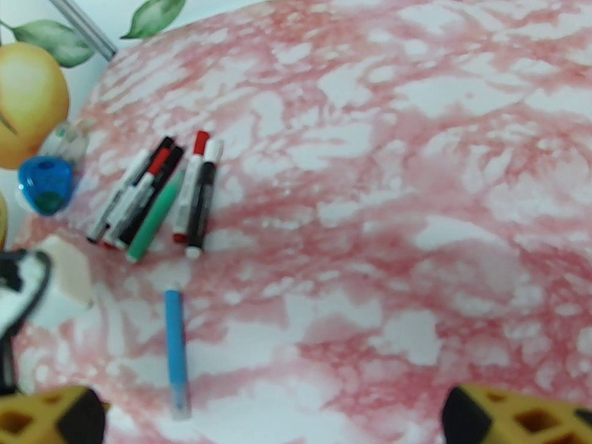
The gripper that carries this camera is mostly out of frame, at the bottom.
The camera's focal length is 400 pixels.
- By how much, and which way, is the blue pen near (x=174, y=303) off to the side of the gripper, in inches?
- 3.9 in to the left
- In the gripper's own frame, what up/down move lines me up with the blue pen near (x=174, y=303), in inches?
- 6.0 in down
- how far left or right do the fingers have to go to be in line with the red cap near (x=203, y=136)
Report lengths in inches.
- 3.4 in to the left
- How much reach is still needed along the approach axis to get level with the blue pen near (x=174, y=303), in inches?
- 9.3 in
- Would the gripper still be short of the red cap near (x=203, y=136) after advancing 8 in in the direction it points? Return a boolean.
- true
